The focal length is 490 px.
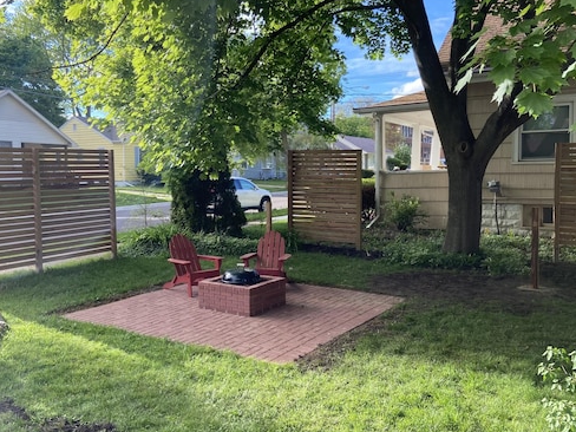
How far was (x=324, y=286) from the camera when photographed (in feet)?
24.0

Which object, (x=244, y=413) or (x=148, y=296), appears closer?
(x=244, y=413)

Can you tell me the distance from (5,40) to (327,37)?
116 feet

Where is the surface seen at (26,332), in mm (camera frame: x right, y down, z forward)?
(-2754, 1225, 4994)

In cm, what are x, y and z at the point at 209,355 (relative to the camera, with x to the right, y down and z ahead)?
(-71, 126, 436)

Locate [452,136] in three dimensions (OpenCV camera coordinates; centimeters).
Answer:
(273, -133, 826)

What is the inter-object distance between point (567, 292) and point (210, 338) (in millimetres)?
4807

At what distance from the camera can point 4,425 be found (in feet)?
10.2

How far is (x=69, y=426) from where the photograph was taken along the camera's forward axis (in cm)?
311

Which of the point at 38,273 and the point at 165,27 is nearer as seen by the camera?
the point at 165,27

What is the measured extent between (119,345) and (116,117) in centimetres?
382

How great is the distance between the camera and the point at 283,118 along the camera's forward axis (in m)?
9.65

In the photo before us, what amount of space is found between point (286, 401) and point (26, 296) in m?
4.70

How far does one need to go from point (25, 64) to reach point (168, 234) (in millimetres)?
33704

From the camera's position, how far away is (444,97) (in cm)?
825

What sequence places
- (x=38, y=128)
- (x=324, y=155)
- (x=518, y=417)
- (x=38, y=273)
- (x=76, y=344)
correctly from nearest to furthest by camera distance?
1. (x=518, y=417)
2. (x=76, y=344)
3. (x=38, y=273)
4. (x=324, y=155)
5. (x=38, y=128)

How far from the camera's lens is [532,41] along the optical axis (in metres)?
2.35

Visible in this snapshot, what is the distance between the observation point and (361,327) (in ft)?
17.4

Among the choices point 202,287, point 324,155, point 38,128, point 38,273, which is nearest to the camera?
point 202,287

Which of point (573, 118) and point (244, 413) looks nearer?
point (244, 413)

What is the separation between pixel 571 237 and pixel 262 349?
6.49 m

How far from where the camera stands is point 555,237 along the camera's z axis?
8610mm

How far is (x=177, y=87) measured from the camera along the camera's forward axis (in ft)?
21.8
